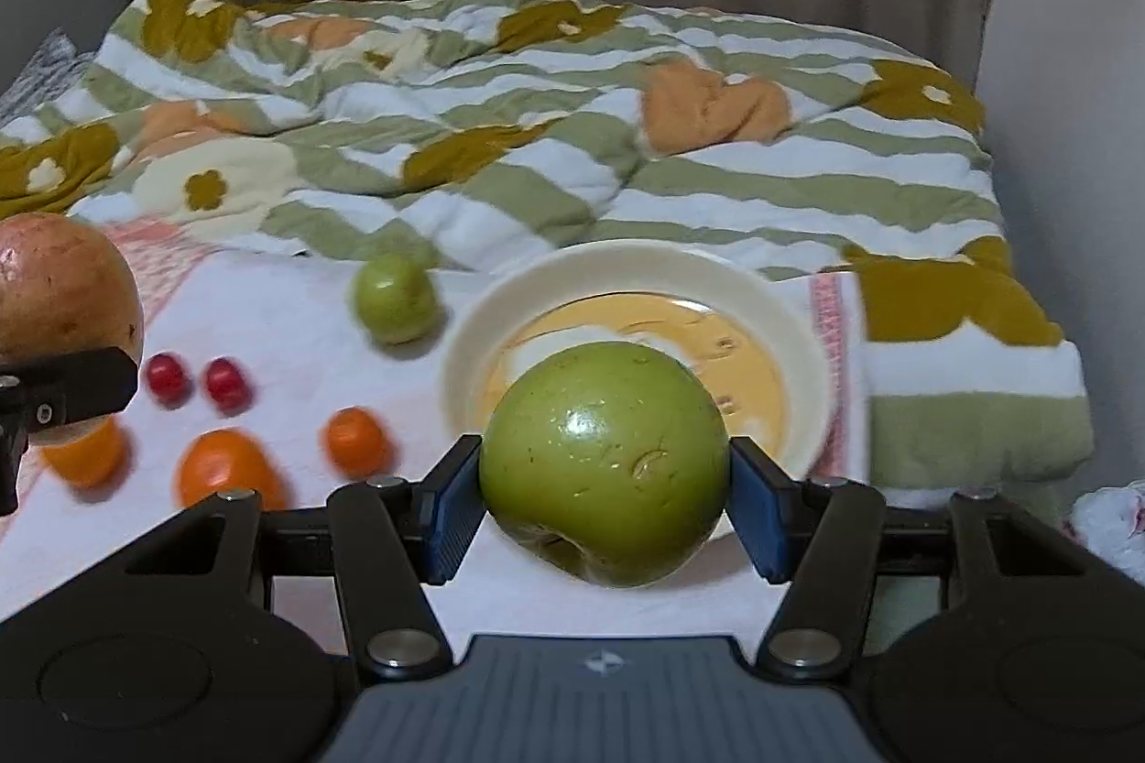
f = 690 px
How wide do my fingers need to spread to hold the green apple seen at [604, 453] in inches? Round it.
The estimated width of the green apple seen at [604, 453] is 2 inches.
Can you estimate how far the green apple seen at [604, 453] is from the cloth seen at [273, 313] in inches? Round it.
The cloth seen at [273, 313] and the green apple seen at [604, 453] sit about 15 inches from each other.
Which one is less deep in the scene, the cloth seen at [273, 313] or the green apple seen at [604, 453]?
Measured from the camera, the closer of the cloth seen at [273, 313] and the green apple seen at [604, 453] is the green apple.
